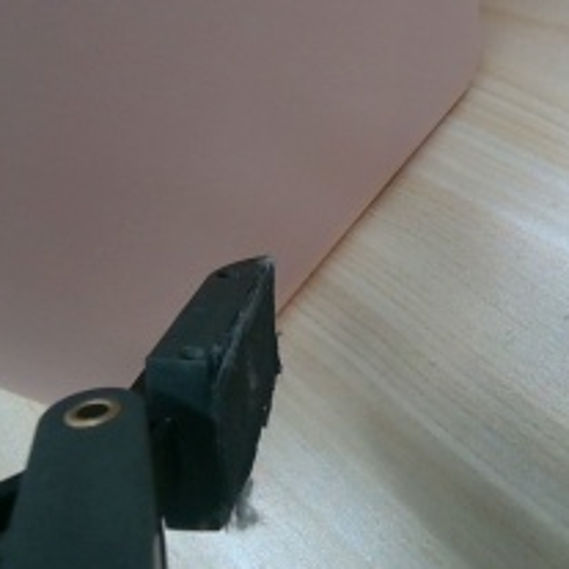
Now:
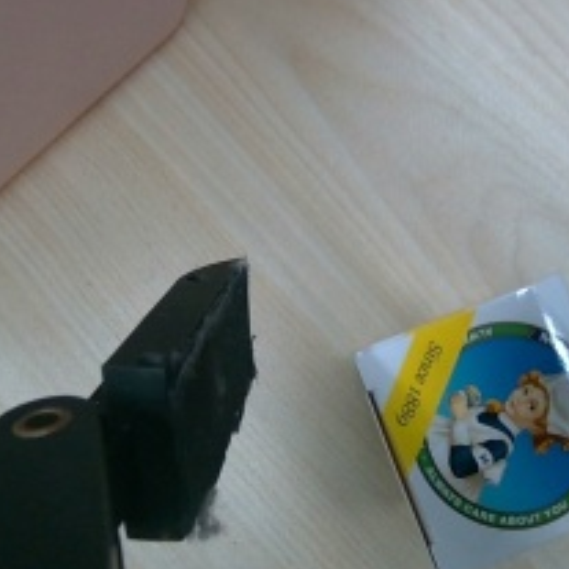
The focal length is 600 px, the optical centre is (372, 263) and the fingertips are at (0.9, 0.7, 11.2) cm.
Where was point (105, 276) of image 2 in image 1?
[449, 350]
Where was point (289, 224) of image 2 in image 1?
out of view
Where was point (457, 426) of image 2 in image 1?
out of view
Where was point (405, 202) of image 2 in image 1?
out of view
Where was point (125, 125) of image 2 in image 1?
[434, 186]
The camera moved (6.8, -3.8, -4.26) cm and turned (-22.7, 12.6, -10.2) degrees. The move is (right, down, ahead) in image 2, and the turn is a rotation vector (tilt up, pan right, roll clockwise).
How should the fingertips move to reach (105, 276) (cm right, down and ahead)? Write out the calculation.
In image 1: (449, 350)
Lens distortion: small
Corrected for the turn = (449, 350) rotated by (22.7, -12.6, 10.2) degrees = (320, 109)
Shift in x = 320 − 105 = 215 px
Pixels from centre = 320 − 372 = -52 px
Depth = (focal length × move right − pixels from centre × move ahead) ÷ shift = (600 × 6.8 − (-52) × (-4.26)) ÷ 215 = (4080 − 221.52) ÷ 215 = 3858.48 ÷ 215 = 17.9 cm
Right of the camera = (x − centre x) × depth ÷ focal length = (105 − 372) × 17.9 ÷ 600 = -8.0 cm
Down from the camera = (y − centre y) × depth ÷ focal length = (276 − 263) × 17.9 ÷ 600 = 0.4 cm
From the fingertips = (right, down, depth) − fingertips = (-8.0, 0.4, 17.9) − (0.9, 0.7, 11.2) = (-8.9, -0.3, 6.7) cm
Between the fingers? no
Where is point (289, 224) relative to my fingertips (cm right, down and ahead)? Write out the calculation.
In image 1: out of view, so can't triangulate
Depth ≈ 18.0 cm
Right of the camera = (x − centre x) × depth ÷ focal length = (289 − 372) × 18.0 ÷ 600 = -2.5 cm
Down from the camera = (y − centre y) × depth ÷ focal length = (224 − 263) × 18.0 ÷ 600 = -1.2 cm
From the fingertips = (right, down, depth) − fingertips = (-2.5, -1.2, 18.0) − (0.9, 0.7, 11.2) = (-3.4, -1.9, 6.8) cm
Between the fingers? no
